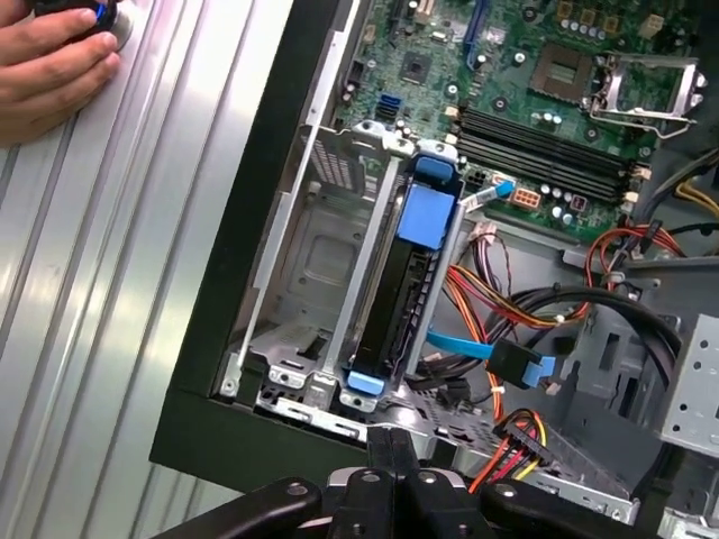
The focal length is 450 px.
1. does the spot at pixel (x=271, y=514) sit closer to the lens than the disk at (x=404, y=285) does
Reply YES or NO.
YES
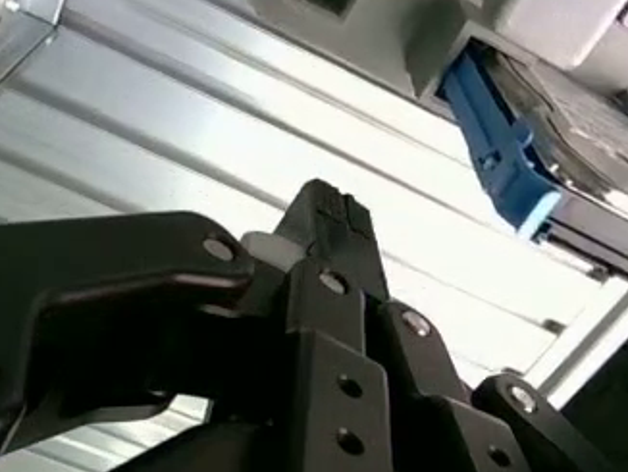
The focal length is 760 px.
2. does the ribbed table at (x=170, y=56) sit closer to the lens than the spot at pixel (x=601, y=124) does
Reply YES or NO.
NO
